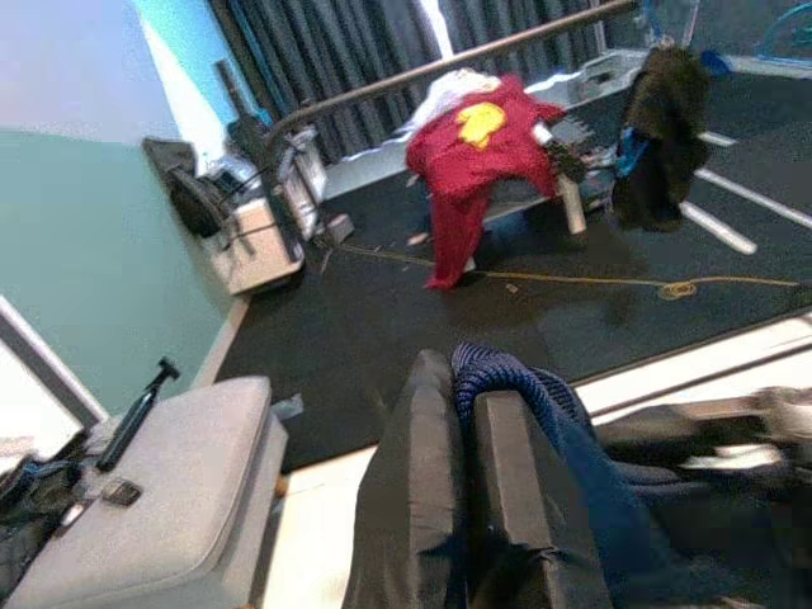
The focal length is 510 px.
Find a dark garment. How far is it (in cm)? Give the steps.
Location: (661, 152)
Opposite edges: (623, 134), (704, 143)
Size in pixels = √((704 - 623)² + (143 - 134)²) = 81 px
True size ≈ 11.6 cm
Depth = focal length · true size / size in pixels = 510 · 11.6 / 81 = 73.0 cm
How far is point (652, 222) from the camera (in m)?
0.789
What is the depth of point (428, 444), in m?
0.070
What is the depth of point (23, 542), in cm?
89.0
